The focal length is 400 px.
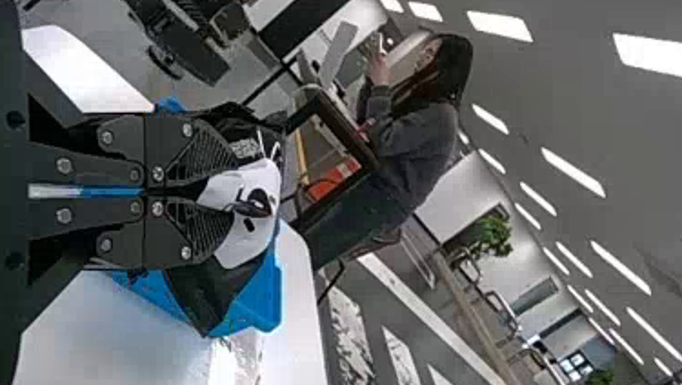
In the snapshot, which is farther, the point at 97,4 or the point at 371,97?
the point at 97,4

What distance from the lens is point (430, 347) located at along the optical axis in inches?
143.56

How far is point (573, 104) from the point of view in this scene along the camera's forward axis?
3722mm

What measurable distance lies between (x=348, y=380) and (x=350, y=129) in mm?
1528

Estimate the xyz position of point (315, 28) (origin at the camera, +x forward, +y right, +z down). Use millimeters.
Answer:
(6536, -417, -2735)

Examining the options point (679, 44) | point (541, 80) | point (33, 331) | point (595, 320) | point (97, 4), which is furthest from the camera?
point (595, 320)

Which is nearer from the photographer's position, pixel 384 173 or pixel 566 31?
pixel 384 173

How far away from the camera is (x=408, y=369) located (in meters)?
2.834

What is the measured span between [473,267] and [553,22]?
4476 mm

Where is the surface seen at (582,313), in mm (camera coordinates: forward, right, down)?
(6419, 4057, 2032)

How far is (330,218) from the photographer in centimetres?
153.9

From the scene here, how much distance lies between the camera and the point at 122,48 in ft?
9.072

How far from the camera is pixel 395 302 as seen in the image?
12.523 feet

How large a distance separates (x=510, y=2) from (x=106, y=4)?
3.387 meters

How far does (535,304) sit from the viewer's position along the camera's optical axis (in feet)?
21.697

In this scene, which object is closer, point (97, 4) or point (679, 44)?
point (679, 44)

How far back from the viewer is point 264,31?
6527mm

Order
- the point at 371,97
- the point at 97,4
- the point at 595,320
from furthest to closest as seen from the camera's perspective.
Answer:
the point at 595,320 → the point at 97,4 → the point at 371,97

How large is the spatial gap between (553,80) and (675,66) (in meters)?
1.586

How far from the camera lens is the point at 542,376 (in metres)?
6.357

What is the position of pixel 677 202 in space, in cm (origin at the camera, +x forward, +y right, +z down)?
(329.1, 293.8, 8.8)

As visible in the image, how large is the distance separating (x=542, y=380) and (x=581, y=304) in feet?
4.658

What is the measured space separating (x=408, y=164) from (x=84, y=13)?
2515 millimetres
